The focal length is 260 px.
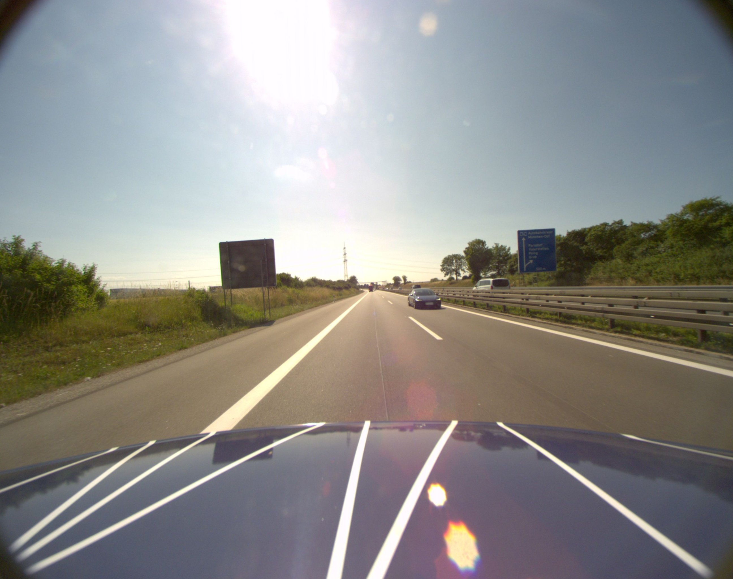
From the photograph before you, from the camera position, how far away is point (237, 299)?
58.7ft

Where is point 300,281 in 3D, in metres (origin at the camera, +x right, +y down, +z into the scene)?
(-10.79, -1.73, 41.38)

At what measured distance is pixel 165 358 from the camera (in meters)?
6.97

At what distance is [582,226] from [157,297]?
47.7 m

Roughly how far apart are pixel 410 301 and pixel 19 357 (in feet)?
65.3

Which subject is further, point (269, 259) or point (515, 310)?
point (269, 259)

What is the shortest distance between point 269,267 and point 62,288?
903cm

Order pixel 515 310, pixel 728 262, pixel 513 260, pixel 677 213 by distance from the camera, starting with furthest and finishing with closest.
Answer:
pixel 513 260 → pixel 677 213 → pixel 728 262 → pixel 515 310

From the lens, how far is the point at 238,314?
604 inches

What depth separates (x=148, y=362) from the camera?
654cm

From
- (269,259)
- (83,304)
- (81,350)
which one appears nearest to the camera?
(81,350)

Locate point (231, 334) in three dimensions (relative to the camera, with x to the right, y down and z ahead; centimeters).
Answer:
(-566, 174, 1067)

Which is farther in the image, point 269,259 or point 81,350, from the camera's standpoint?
point 269,259

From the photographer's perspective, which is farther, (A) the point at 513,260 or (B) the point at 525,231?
(A) the point at 513,260

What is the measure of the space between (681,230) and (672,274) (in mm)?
3913

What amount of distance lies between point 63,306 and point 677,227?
126 feet

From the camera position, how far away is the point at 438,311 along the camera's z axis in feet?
54.0

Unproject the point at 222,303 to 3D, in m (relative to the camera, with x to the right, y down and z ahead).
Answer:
(-9.51, 0.72, 16.86)

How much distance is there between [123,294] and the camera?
10.3m

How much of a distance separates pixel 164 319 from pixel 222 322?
2899 mm

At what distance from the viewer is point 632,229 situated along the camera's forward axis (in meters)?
27.3

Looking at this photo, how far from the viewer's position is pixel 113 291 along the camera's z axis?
35.5ft

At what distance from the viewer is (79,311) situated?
816cm
